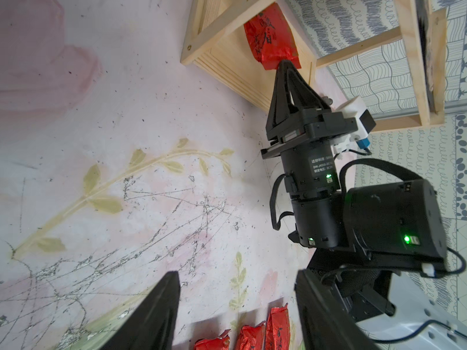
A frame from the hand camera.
tcp to the red tea bag at [268, 29] along the approach axis, how far
Report lengths in inches. Digits only. -> 8.5
From the wrist camera view, is the red tea bag at [268, 29] on the gripper's left side? -> No.
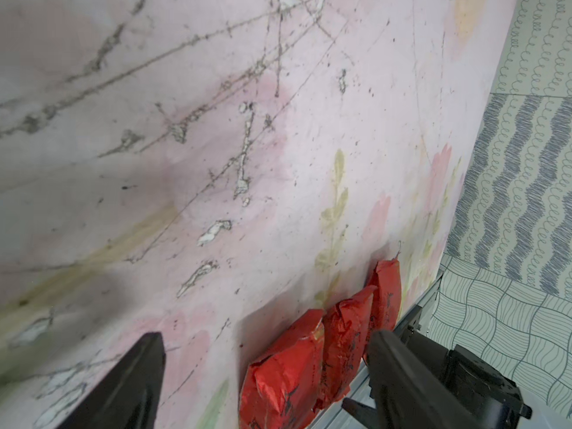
tcp to the red tea bag at [279, 393] along the approach axis, how far
Report lengths in inches. Digits only. -> 1.2
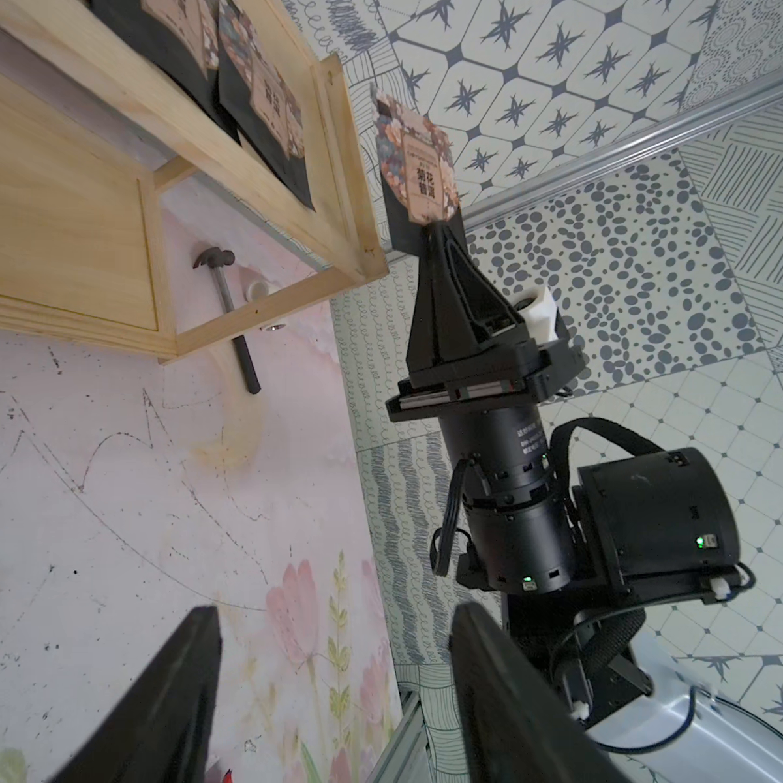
tcp to the black packet at [155, 25] along the approach axis, how far
Report lengths in inches. Digits only. -> 5.3
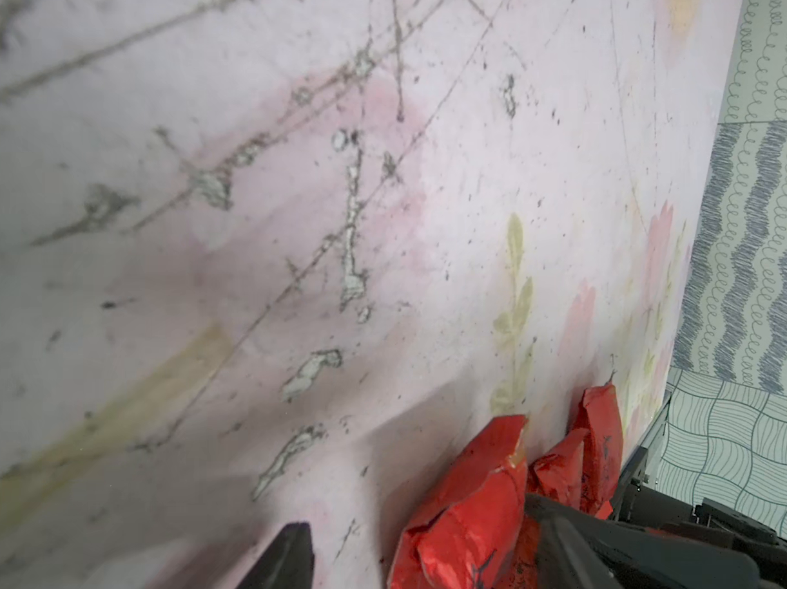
tcp to the red tea bag at [457, 541] along the approach axis, how far
Report lengths in inches. Digits only. -> 0.9
